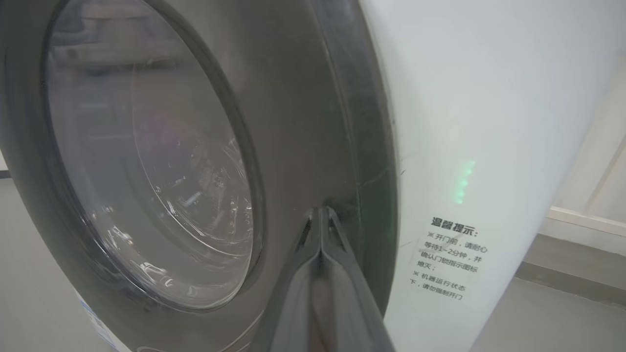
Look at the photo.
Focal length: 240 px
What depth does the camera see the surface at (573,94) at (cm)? about 8.9 centimeters
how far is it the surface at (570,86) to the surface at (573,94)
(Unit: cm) about 0.4 centimeters
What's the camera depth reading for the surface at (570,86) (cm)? about 8.9 centimeters
